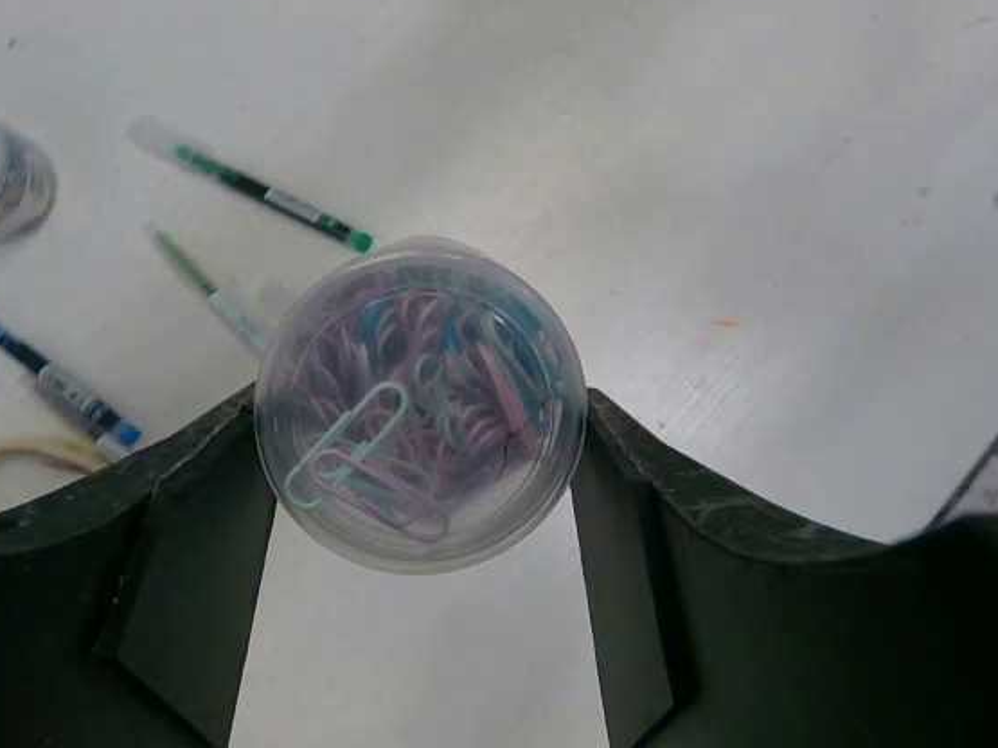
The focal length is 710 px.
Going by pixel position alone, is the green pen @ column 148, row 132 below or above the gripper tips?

above

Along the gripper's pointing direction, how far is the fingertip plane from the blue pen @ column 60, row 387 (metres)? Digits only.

0.115

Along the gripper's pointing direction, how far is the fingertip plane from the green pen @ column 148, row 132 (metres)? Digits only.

0.233

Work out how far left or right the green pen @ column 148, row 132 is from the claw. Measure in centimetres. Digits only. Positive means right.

-15.8

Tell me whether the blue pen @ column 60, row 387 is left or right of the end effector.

left

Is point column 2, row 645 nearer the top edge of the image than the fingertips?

no

